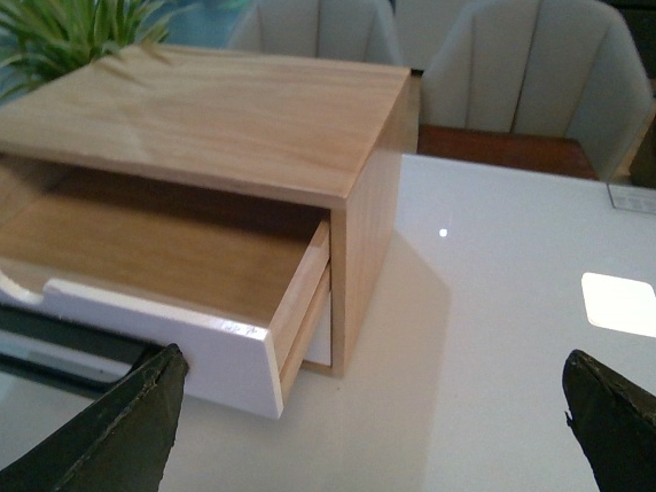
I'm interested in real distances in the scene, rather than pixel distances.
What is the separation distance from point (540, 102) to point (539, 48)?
0.120 metres

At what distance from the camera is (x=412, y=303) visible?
541 millimetres

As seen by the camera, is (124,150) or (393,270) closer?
(124,150)

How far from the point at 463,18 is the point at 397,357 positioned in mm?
895

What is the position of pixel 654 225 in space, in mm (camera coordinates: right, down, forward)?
(487, -31, 670)

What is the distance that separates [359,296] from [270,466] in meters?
0.171

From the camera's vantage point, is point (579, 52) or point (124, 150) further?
point (579, 52)

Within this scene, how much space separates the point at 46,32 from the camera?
603 mm

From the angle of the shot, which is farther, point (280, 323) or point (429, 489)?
point (429, 489)

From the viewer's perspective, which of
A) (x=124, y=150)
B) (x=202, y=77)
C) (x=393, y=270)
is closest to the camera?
(x=124, y=150)

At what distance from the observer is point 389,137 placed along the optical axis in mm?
428

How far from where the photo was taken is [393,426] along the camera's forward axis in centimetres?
41.6

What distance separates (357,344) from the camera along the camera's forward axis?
0.488 meters

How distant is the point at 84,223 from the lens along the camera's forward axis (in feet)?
1.408

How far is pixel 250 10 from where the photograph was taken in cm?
113.3

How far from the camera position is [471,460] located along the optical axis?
1.288ft

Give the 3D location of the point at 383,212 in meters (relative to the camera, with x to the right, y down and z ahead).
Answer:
(0.060, -0.036, 0.494)

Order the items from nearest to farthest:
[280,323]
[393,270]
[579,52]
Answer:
1. [280,323]
2. [393,270]
3. [579,52]

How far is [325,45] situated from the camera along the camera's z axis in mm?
1194

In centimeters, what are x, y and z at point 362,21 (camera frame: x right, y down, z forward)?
(8.5, -54.5, 111.9)

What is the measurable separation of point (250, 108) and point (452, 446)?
35.7cm

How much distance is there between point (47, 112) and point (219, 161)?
0.650ft

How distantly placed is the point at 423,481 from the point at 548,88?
100.0 centimetres
